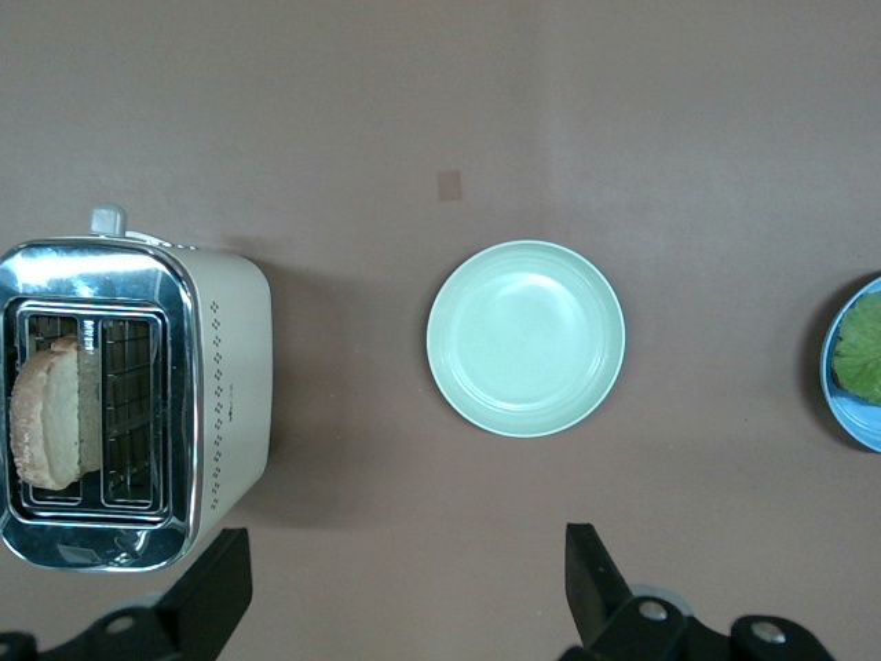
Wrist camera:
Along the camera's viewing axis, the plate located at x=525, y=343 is 21.7 inches out.
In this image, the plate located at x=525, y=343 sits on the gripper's right.
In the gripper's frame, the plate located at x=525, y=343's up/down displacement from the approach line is 0.8 inches up.
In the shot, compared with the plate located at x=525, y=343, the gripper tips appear lower.
